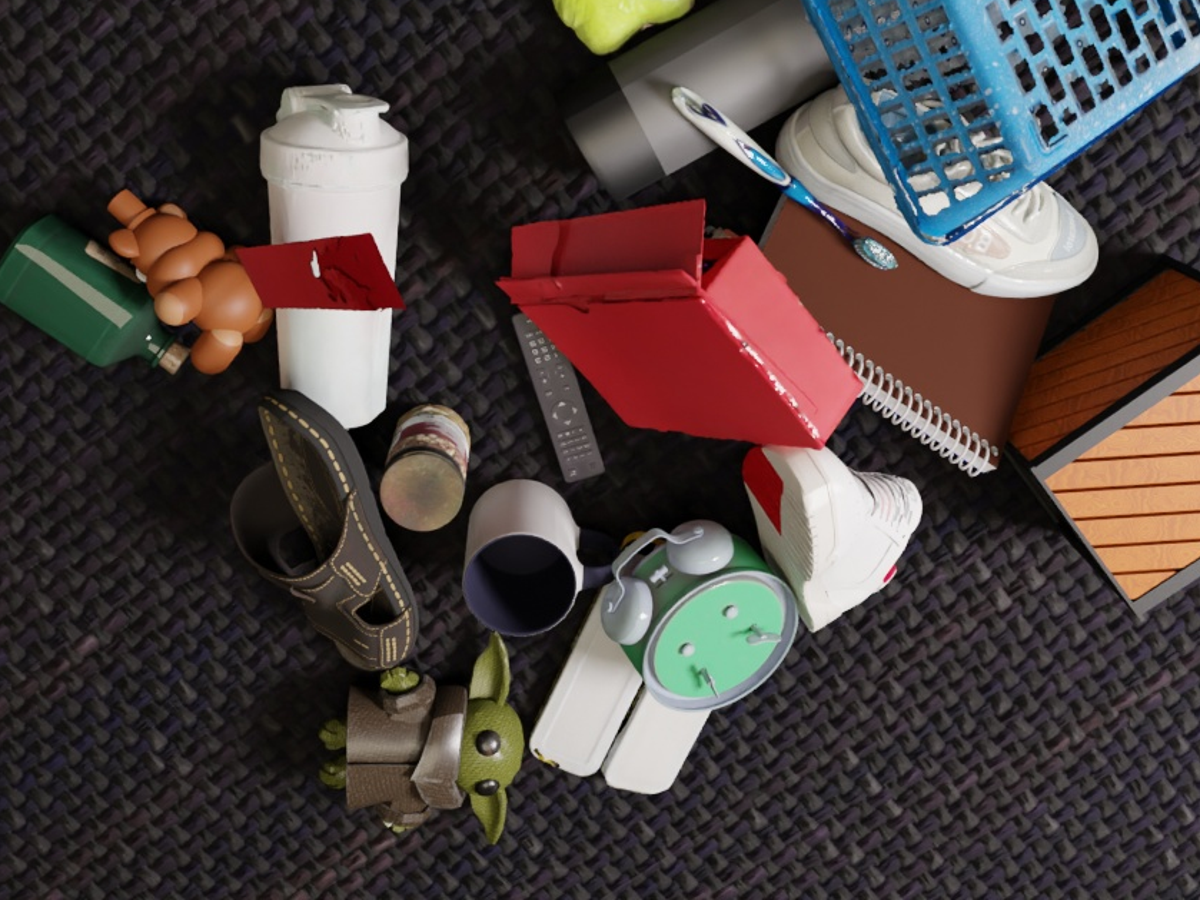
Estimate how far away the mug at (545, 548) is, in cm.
94.1
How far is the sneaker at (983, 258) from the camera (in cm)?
84.5
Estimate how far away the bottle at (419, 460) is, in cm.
91.2
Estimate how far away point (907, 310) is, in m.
0.862
